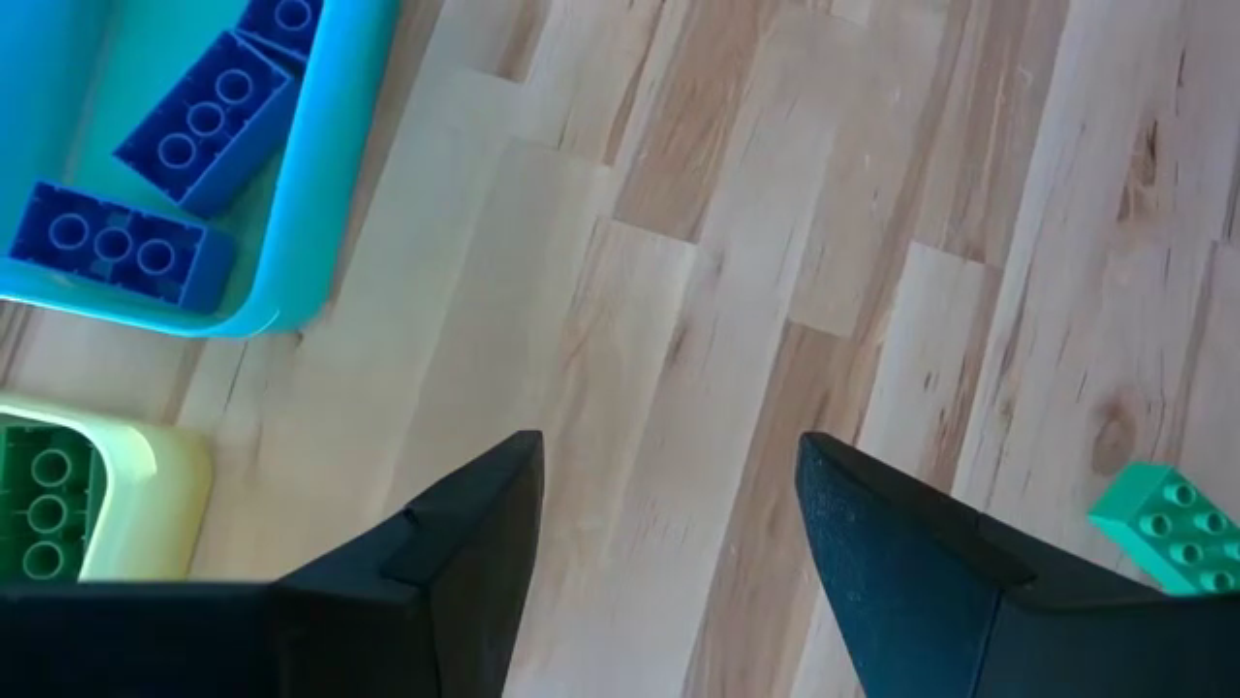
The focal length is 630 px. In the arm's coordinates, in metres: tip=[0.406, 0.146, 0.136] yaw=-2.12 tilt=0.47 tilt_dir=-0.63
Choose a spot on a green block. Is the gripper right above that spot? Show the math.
Green block: at (35, 508)
Spot straight below the gripper: (636, 443)
Gap right in the picture ~ -0.212 m
Gap up in the picture ~ -0.023 m
Picture right, in the arm's axes = (cos(yaw), sin(yaw)) = (cos(-2.12), sin(-2.12)) = (-0.522, -0.853)
Picture up, in the arm's axes = (-sin(yaw), cos(yaw)) = (0.853, -0.522)
Move = gap right * picture right + gap up * picture up = -0.212 * (-0.522, -0.853) + (-0.023) * (0.853, -0.522) = (0.091, 0.193) m
Target = tip + move = (0.406, 0.146) + (0.091, 0.193) = (0.497, 0.339) m
Distance to move = sqrt(0.091**2 + 0.193**2) = 0.213 m
Lined up (within 0.02 m)? 0.213 >= 0.02, so no
